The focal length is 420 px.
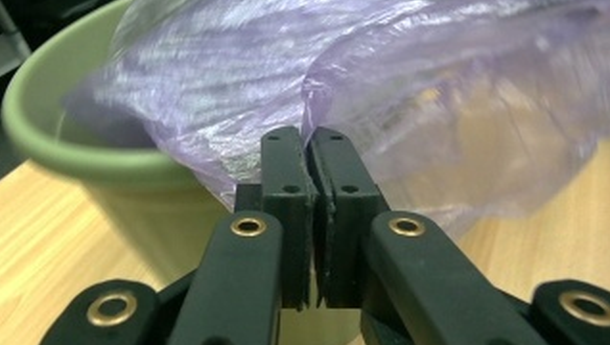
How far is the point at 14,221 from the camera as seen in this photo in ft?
1.343

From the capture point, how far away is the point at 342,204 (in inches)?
3.24

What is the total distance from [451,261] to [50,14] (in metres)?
2.093

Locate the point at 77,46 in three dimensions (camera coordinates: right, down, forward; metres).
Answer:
(-0.134, -0.074, 0.231)

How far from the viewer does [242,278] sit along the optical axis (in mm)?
61

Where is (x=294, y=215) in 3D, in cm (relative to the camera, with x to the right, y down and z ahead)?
(-0.2, 0.8, 8.3)

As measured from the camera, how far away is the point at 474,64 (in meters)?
0.133

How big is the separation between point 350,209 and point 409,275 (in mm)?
22

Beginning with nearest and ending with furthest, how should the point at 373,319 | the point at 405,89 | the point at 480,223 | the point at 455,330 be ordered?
the point at 455,330 < the point at 373,319 < the point at 405,89 < the point at 480,223

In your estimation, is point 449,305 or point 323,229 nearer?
point 449,305

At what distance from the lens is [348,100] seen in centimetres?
12.3

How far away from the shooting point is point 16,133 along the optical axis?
15.8cm

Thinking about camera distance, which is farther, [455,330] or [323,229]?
[323,229]

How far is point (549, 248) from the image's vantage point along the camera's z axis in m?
0.321

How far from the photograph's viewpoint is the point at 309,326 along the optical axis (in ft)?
0.807

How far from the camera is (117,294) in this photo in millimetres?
59

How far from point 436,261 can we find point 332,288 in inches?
1.10

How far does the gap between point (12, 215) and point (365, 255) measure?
467 mm

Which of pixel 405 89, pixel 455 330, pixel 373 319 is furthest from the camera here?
pixel 405 89

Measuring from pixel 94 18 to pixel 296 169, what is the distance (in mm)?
219

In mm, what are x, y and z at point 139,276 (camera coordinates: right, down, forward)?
(-139, 87, 339)

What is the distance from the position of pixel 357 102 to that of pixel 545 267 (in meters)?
0.257

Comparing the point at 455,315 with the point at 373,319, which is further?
the point at 373,319
